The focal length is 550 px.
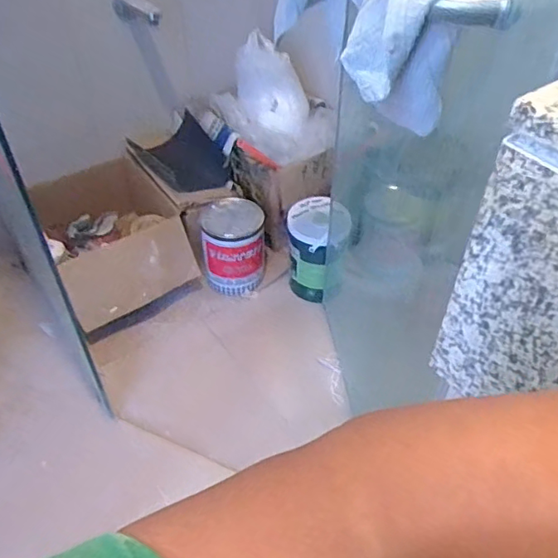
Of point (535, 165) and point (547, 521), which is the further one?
point (535, 165)

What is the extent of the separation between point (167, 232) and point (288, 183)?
0.34 m

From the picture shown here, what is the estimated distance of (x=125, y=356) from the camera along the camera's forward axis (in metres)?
1.33

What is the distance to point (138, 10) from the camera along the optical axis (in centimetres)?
123.4

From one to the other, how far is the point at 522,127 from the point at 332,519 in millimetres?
246

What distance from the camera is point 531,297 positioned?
14.28 inches

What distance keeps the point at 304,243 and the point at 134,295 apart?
434 mm

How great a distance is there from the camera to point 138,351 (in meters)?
1.35

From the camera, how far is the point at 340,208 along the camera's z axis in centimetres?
130.1

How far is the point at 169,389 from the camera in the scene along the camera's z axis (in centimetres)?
129.4

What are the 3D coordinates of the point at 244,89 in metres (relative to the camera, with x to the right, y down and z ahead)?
(-0.091, -0.493, 1.430)

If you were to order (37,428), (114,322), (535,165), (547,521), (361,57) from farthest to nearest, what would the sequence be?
1. (114,322)
2. (37,428)
3. (361,57)
4. (535,165)
5. (547,521)

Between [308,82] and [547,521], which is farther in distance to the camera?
[308,82]

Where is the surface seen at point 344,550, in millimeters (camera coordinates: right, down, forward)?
(21, 89, 178)

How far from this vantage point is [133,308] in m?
1.34

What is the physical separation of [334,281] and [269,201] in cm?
27.2

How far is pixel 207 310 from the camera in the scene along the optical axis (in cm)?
139.1

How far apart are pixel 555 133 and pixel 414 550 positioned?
235mm

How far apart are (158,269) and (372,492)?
3.974 ft

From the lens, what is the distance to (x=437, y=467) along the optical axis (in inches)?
7.32

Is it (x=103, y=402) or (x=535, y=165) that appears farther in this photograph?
(x=103, y=402)

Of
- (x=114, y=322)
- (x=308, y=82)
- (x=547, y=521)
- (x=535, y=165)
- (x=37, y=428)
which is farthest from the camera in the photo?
(x=308, y=82)

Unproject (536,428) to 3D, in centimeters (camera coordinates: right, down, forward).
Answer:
(8.8, 5.1, 18.6)
